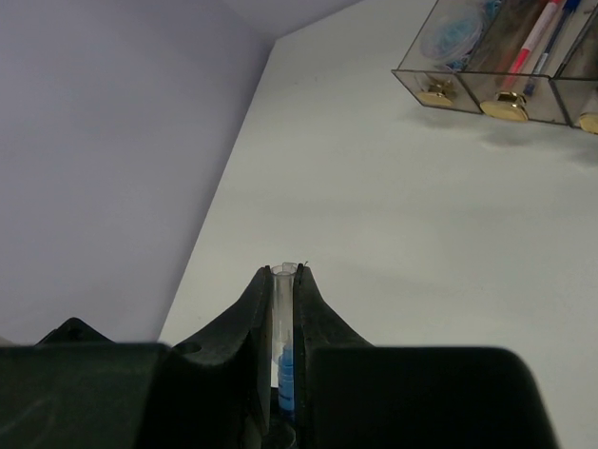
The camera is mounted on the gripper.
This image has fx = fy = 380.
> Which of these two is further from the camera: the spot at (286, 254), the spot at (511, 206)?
the spot at (286, 254)
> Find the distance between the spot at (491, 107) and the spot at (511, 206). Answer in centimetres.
roughly 8.6 cm
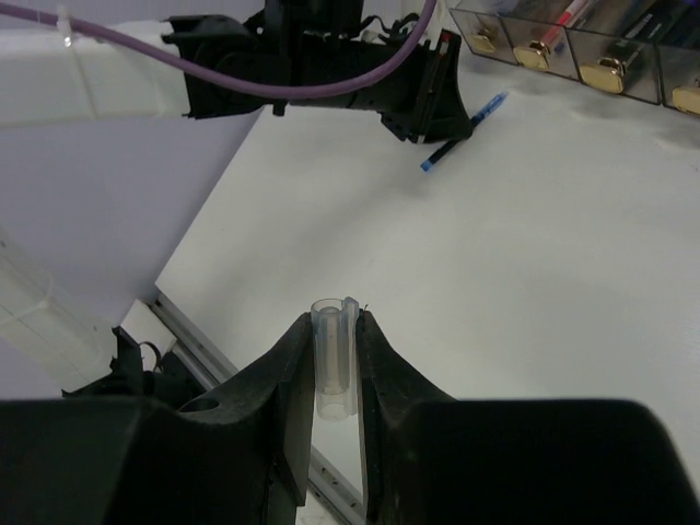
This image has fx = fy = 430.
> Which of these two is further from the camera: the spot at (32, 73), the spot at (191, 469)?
the spot at (32, 73)
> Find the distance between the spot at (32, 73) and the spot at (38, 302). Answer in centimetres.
roughly 19.9 cm
